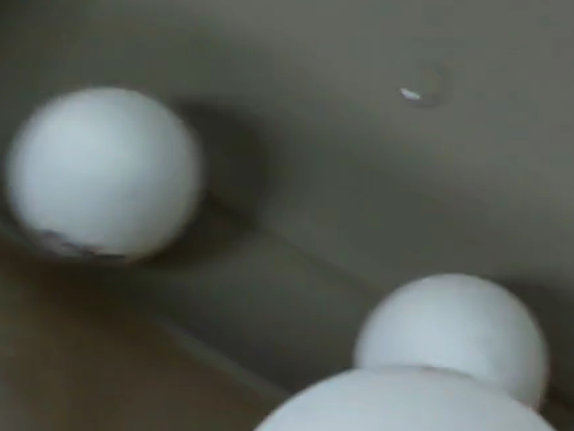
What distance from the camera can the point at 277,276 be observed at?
271mm

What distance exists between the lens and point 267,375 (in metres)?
0.27

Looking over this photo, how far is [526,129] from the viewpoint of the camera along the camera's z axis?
0.27 meters

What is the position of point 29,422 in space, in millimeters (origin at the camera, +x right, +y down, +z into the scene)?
(-43, 35, 206)

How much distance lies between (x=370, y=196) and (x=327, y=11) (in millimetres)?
45

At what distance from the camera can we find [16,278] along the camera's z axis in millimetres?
268

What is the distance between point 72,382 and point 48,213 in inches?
1.36

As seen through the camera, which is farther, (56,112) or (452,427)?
(56,112)

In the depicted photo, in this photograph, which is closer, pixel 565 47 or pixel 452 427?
pixel 452 427

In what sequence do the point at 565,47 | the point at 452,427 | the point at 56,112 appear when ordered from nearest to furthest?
the point at 452,427, the point at 56,112, the point at 565,47

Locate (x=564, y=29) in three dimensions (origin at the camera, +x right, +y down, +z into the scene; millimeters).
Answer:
(62, -42, 268)

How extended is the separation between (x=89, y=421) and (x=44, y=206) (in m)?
0.05

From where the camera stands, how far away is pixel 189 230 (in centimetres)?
27.6

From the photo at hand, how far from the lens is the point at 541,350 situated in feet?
0.77

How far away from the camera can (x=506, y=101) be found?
268mm

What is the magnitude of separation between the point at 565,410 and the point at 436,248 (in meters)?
0.04

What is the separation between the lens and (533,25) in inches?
10.62

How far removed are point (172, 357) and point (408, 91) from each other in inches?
3.14

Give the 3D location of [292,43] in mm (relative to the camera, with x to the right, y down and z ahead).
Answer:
(1, -40, 280)

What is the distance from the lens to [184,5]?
286 mm

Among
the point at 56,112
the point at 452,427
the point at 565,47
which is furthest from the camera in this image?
the point at 565,47

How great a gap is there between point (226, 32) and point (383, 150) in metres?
0.05

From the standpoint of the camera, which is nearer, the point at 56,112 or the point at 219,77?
the point at 56,112
